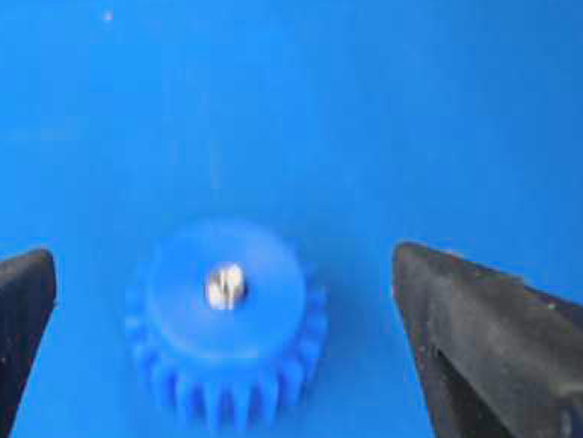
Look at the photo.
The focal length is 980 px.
### How far into the scene is the shaft at x=225, y=284, counting from the camera, in centimeters?
29.2 centimeters.

### Distance of the spot at x=343, y=94 relative to the shaft at x=225, y=284, in centimeters?
12.2 centimeters.

### Relative to the gear at x=228, y=333, how far back does the spot at x=343, y=94 sit, in centimeters?
9.9 centimeters.

### Estimate the distance between the camera and the spot at x=50, y=289. Report lengths in centimeters.
15.1 centimeters.

### the depth at the spot at x=471, y=396, in centimeters?
13.1 centimeters.

